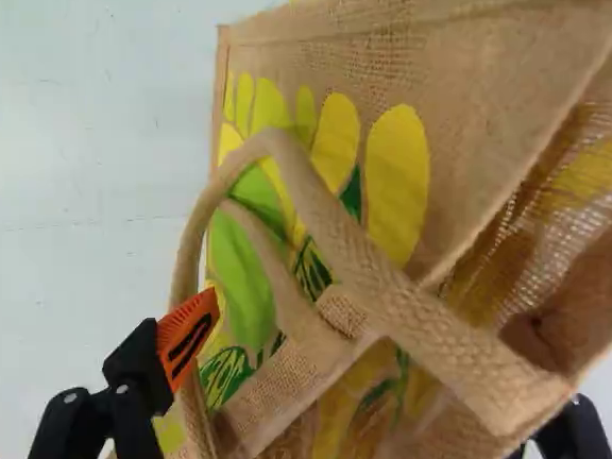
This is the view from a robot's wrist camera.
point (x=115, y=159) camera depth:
333 millimetres
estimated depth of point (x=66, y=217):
372 millimetres
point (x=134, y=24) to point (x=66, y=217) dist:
271 millimetres
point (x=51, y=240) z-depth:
391 millimetres
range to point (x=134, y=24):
272 millimetres
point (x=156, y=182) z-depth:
342 millimetres
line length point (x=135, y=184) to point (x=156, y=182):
29 millimetres
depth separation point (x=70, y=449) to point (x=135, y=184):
260 millimetres
